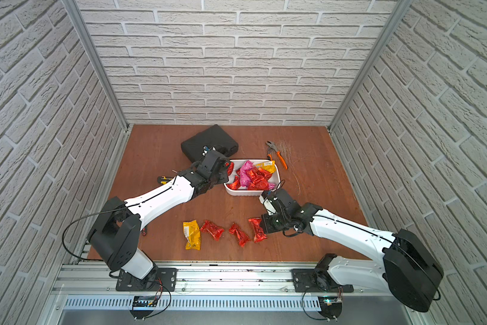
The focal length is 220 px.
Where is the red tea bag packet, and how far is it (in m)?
(216, 232), 0.827 m
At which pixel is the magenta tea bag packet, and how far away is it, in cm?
(247, 165), 98.1 cm
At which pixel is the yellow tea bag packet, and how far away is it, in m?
(192, 230), 0.812 m
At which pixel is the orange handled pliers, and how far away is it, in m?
(271, 146), 1.136 m
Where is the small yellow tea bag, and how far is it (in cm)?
(269, 165), 97.0 cm
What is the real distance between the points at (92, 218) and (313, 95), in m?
1.200
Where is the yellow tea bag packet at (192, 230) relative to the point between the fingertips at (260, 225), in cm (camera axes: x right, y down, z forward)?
-26.3, 0.4, -3.8
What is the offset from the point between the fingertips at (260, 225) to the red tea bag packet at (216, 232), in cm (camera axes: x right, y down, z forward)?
-17.3, 1.7, -2.3
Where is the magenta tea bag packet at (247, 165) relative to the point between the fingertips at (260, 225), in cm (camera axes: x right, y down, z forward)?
-3.4, -22.5, 13.1
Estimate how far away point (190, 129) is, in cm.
121.9
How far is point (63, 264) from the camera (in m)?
0.791
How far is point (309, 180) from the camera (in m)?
1.019
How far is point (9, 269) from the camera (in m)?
0.580
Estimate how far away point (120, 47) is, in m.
0.927
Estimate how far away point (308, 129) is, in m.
1.238
